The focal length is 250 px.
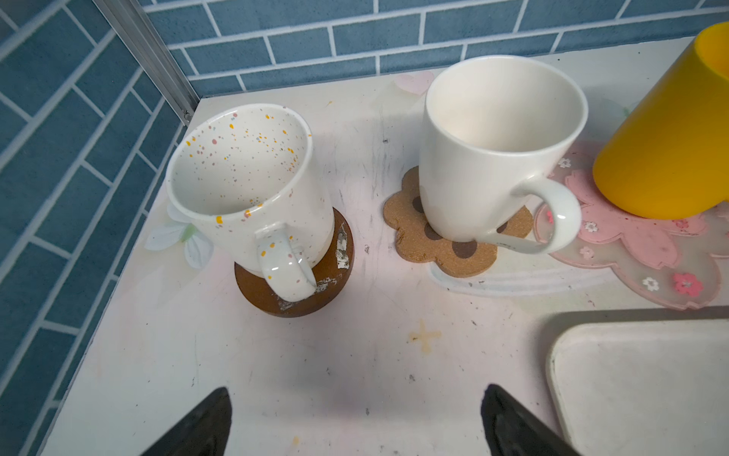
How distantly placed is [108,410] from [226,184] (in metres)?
0.19

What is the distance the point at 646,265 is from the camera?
0.645 ft

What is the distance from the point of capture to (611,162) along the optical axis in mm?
211

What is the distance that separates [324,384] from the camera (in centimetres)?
18.6

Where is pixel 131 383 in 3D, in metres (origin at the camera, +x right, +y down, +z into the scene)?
(-0.179, 0.105, 0.202)

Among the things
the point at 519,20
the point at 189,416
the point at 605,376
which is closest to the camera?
the point at 189,416

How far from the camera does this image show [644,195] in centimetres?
19.4

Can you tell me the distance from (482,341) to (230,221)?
18.3 cm

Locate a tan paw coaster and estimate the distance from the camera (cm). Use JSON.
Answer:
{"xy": [433, 244], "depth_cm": 22.2}

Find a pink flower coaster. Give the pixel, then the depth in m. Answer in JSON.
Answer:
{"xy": [639, 252], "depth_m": 0.203}

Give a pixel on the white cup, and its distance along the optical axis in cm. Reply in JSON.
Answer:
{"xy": [493, 158], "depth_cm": 12.7}

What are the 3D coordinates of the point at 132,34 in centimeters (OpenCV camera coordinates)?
(-29.0, -25.3, 33.1)

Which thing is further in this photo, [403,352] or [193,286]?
[193,286]

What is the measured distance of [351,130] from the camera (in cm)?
30.7

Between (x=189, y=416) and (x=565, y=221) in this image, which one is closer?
(x=189, y=416)

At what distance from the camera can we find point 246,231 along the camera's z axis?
0.14 meters

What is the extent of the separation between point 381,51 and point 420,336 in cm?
36.5

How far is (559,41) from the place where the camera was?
345 mm

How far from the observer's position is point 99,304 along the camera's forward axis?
0.29 metres

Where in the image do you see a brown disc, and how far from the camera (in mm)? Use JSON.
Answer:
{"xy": [335, 268], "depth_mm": 215}

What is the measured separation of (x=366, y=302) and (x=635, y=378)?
184 millimetres

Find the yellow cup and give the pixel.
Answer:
[670,138]

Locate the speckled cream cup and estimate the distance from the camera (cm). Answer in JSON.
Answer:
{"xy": [245, 174], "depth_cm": 20.3}
